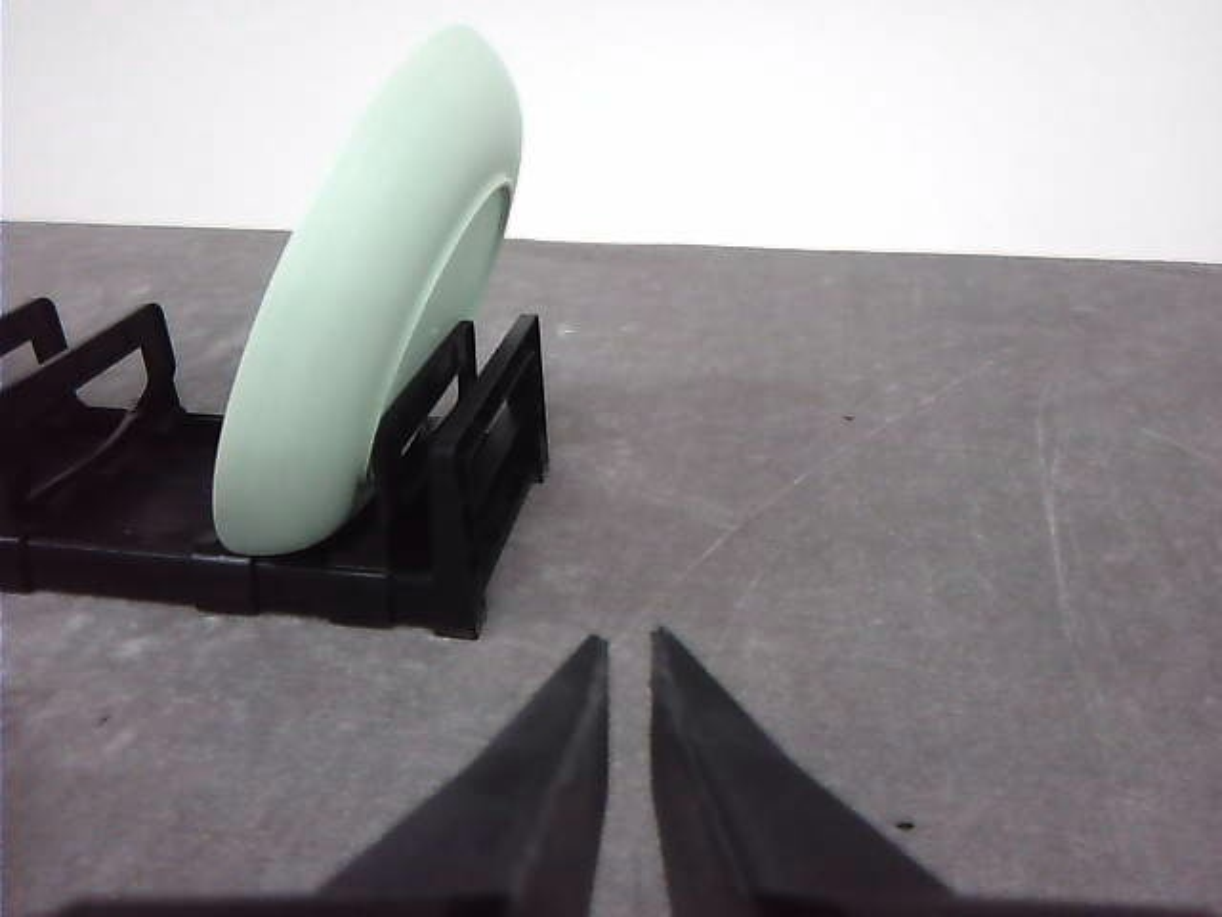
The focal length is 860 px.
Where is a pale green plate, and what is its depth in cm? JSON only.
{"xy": [365, 308], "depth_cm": 23.3}
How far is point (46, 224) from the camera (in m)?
0.748
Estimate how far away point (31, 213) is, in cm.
75.5
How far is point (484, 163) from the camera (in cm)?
26.7
